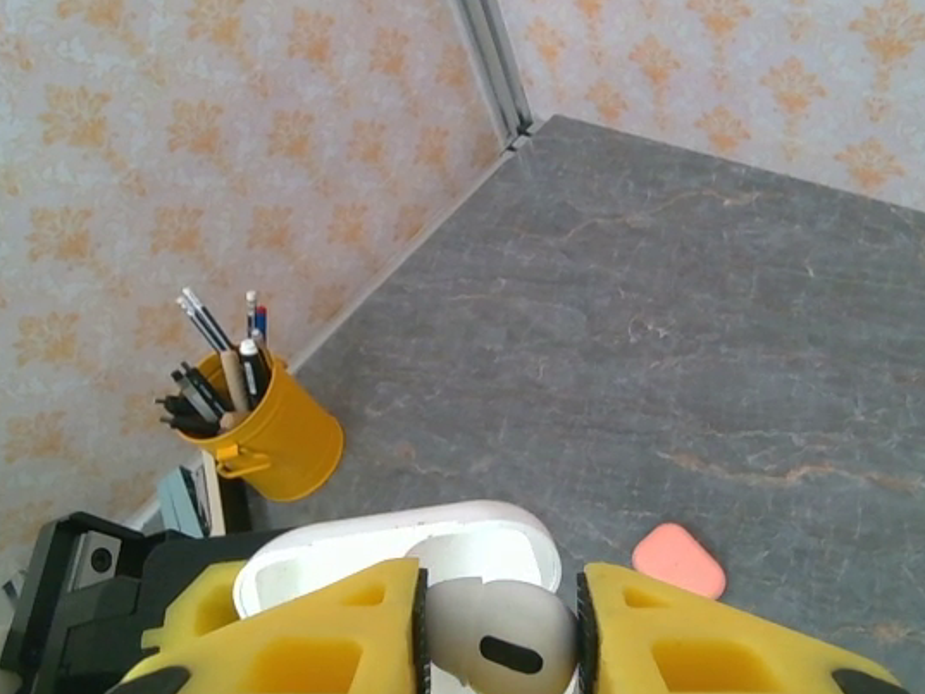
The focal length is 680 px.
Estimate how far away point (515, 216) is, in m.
0.733
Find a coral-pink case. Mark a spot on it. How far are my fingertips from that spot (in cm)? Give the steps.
Where the fingertips would meet: at (510, 595), depth ≈ 9.3 cm
Coral-pink case: at (681, 560), depth ≈ 44.9 cm
Ahead = object depth − fingertip depth = 44.9 − 9.3 = 35.6 cm
Right of the fingertips ≈ 11.5 cm
Down from the fingertips ≈ 11.1 cm
Distance = √(ahead² + right² + down²) = √(35.6² + 11.5² + 11.1²) = 39.0 cm
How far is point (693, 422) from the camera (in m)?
0.527
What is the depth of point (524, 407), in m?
0.582
